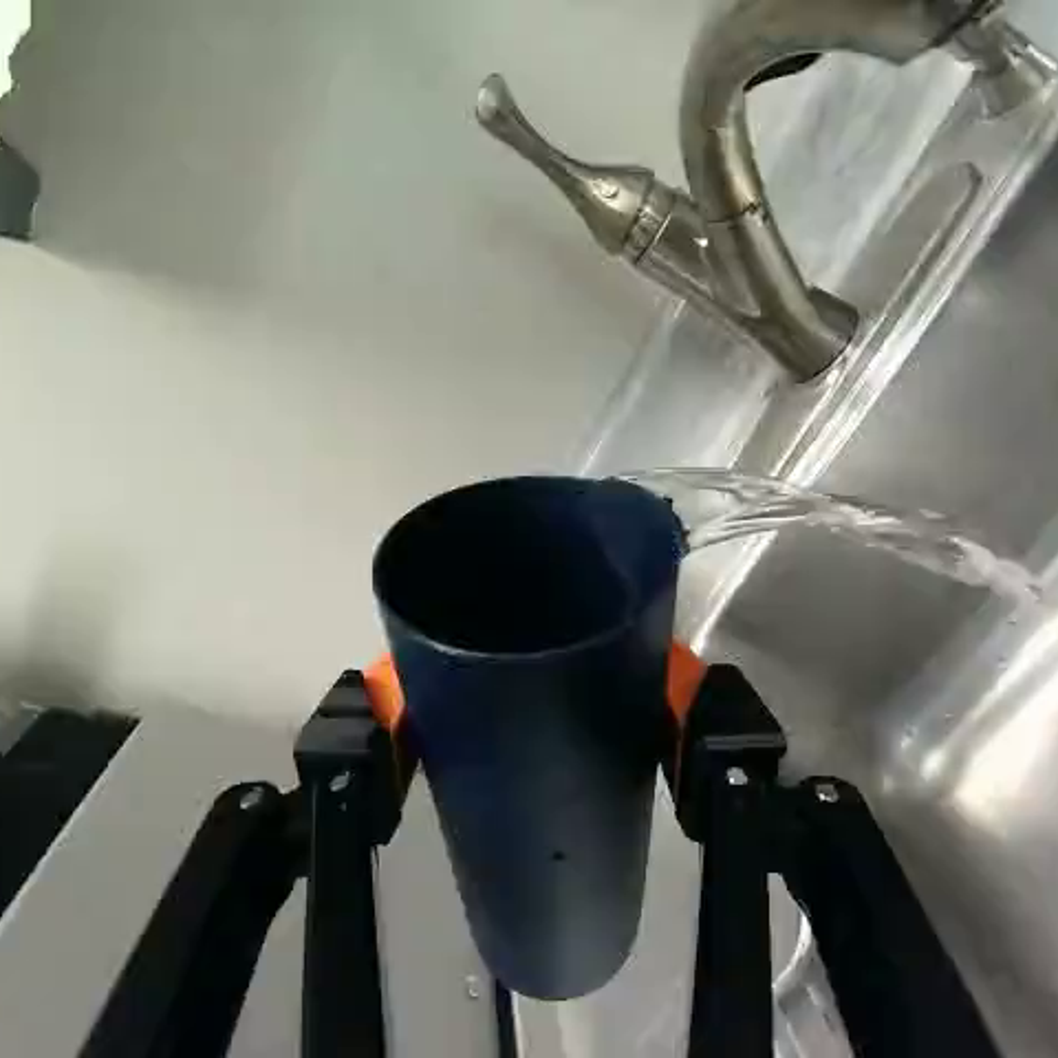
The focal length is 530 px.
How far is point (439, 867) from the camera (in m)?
0.434
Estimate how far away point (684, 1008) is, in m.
0.262
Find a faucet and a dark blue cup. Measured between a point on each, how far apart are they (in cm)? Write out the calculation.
Faucet: at (713, 243), depth ≈ 28.4 cm
Dark blue cup: at (525, 589), depth ≈ 17.1 cm
Offset in the image plane ≈ 20.4 cm
Depth offset = 28.4 − 17.1 = 11.3 cm
Distance = √(offset in the image plane² + depth offset²) = √(20.4² + 11.3²) = 23.3 cm
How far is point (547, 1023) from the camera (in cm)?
32.8
